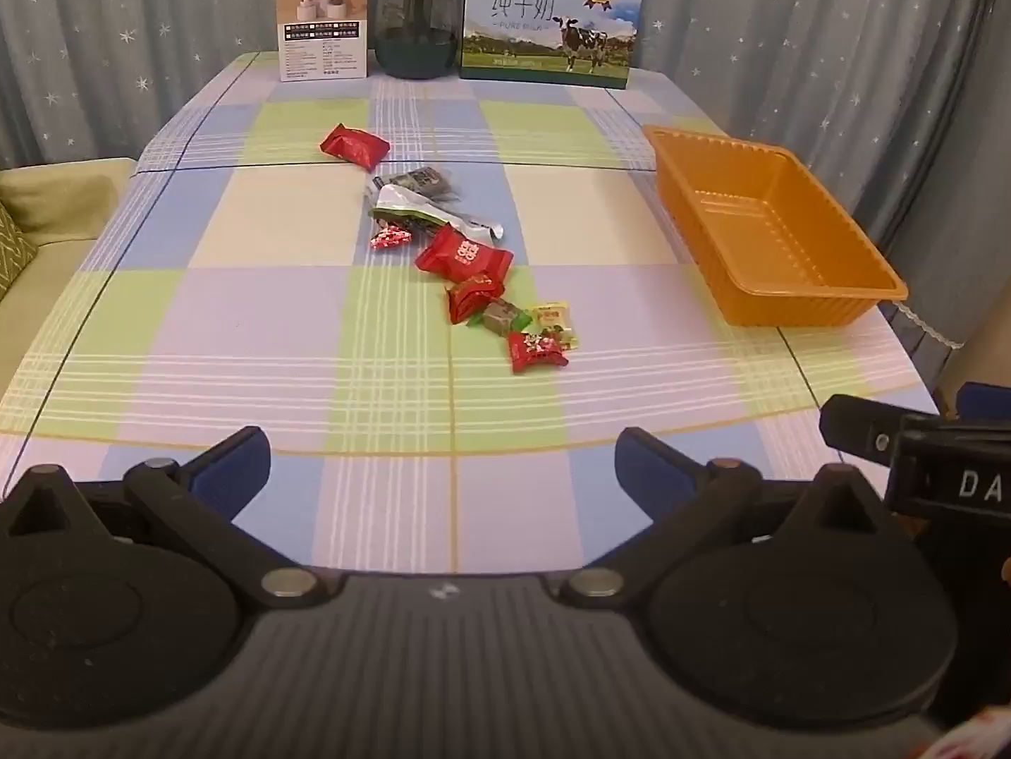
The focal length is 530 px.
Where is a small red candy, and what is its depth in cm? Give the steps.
Pixel: (527, 349)
Opposite edges: (509, 353), (559, 345)
Apparent size = √((559 - 509)² + (353 - 345)²) = 51 px
Real size ≈ 3.6 cm
Distance = focal length · real size / apparent size = 530 · 3.6 / 51 = 37.4 cm
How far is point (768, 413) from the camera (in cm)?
33.2
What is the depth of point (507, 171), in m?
0.551
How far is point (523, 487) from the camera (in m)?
0.294
